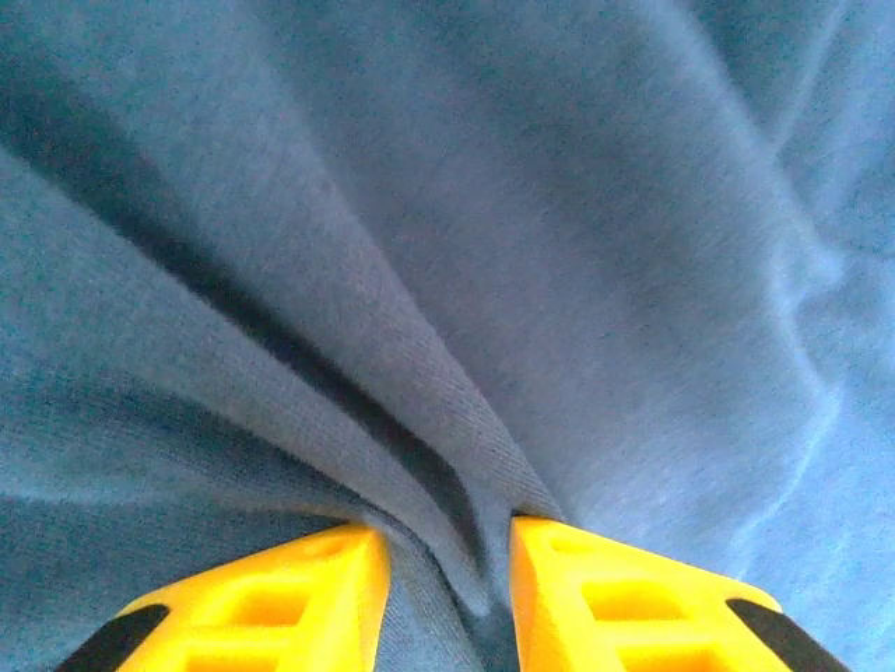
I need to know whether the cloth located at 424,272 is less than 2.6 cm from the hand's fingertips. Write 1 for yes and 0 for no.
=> 0
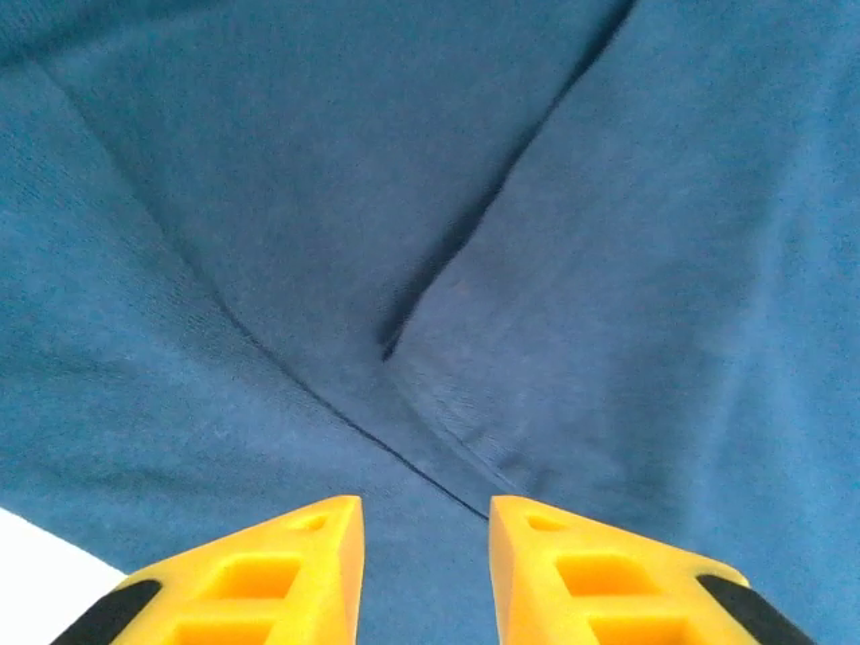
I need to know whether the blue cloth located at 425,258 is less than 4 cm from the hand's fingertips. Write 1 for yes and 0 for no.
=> 0
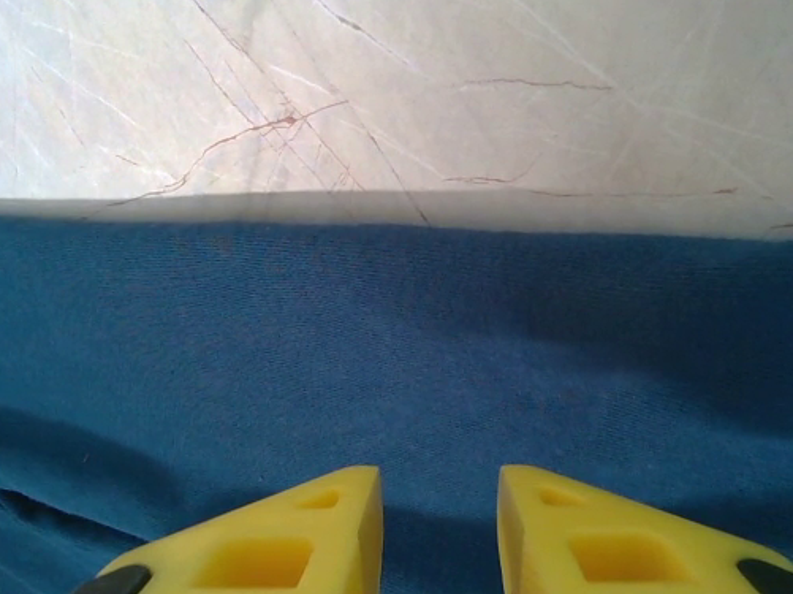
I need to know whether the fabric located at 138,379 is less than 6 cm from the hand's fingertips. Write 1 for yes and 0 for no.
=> 0
